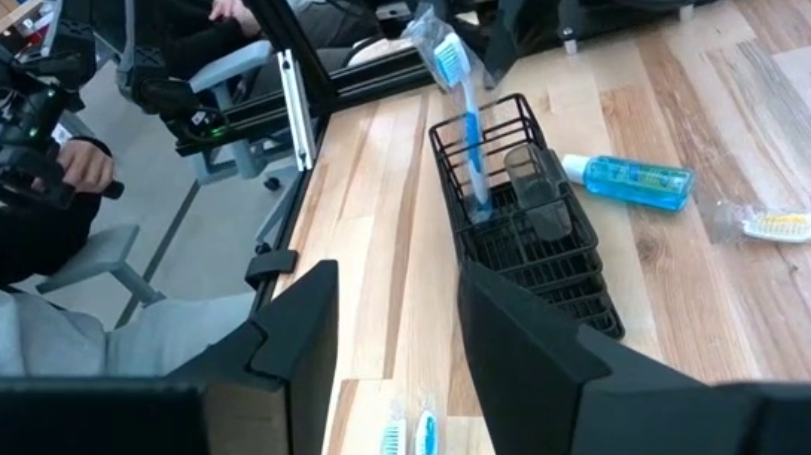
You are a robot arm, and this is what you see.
Measured only along the gripper's pointing direction, how far away from the fingertips is the small blue bottle located at (631, 180) in m?
Counting only the direction the gripper points, the small blue bottle located at (631, 180) is ahead of the jaw tips by 0.244 metres.

Is the small blue bottle located at (631, 180) on the gripper's right or left side?
Horizontally, the small blue bottle located at (631, 180) is offset from the gripper to the right.

